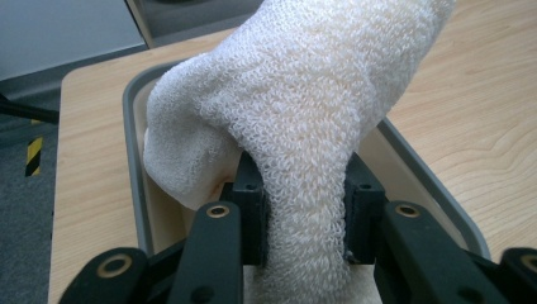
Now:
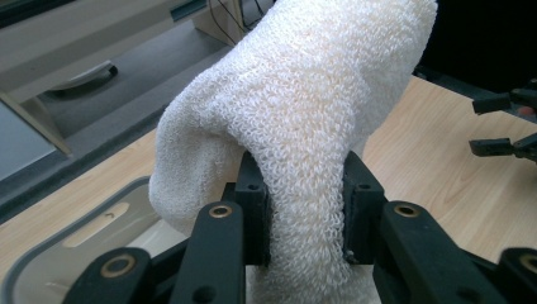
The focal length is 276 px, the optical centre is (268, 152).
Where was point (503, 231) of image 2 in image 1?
out of view
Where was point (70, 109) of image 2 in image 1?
[163, 12]
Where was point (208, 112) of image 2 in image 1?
moved
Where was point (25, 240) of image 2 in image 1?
[130, 80]
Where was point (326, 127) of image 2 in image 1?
moved
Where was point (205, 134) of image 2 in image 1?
moved
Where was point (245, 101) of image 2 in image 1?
moved
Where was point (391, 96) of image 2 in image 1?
moved
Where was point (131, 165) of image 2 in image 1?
hidden
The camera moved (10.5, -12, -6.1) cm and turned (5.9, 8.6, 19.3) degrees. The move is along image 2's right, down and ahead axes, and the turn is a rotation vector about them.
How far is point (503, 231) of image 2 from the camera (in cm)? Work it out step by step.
In image 1: out of view, so can't triangulate
Estimated depth ≈ 34.4 cm
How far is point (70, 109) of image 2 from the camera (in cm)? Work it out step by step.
In image 1: (163, 12)
Lens distortion: small
Without the rotation = (163, 12) rotated by (-5.9, -8.6, -19.3) degrees = (80, 86)
Shift in y = 86 - 109 = -23 px
Pixels from centre = 86 - 152 = -66 px
Depth = (focal length · move down - pixels from centre · move ahead) / shift = (276 · (-12) - (-66) · (-6.1)) / (-23) = (-3312 - 402.6) / (-23) = -3714.6 / (-23) = 161.5 cm
